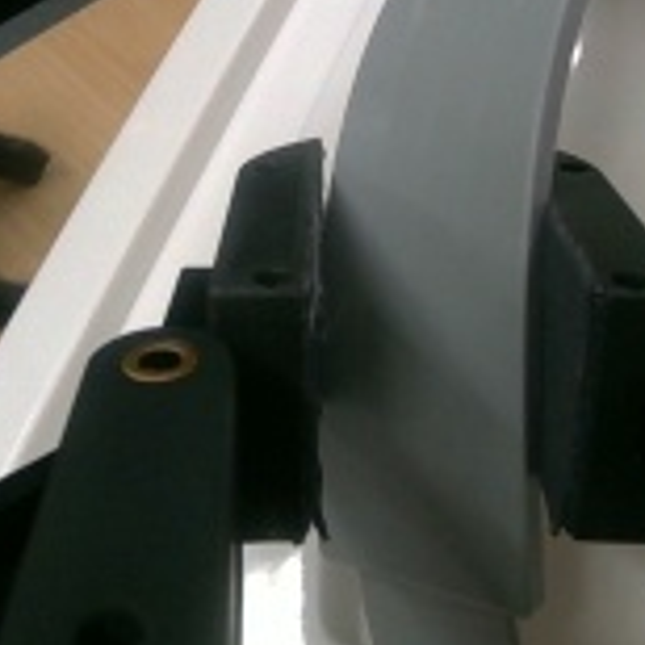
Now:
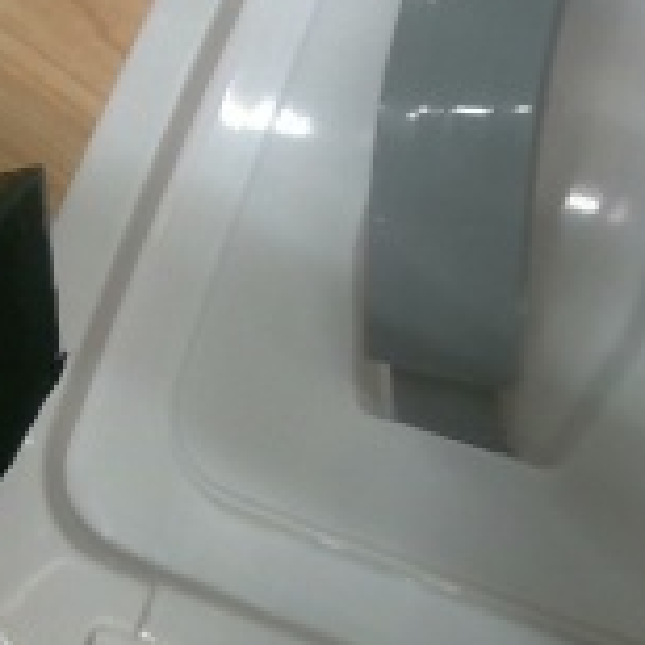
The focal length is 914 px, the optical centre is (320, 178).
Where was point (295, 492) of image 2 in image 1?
out of view
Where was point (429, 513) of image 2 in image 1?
out of view
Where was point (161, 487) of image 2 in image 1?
out of view
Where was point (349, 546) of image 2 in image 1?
out of view
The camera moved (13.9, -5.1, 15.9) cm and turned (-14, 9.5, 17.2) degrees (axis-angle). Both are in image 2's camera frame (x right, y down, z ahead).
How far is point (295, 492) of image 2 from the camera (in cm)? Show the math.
In image 1: out of view, so can't triangulate
Estimated depth ≈ 15.7 cm
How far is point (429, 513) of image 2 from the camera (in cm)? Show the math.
In image 1: out of view, so can't triangulate
Estimated depth ≈ 15.1 cm
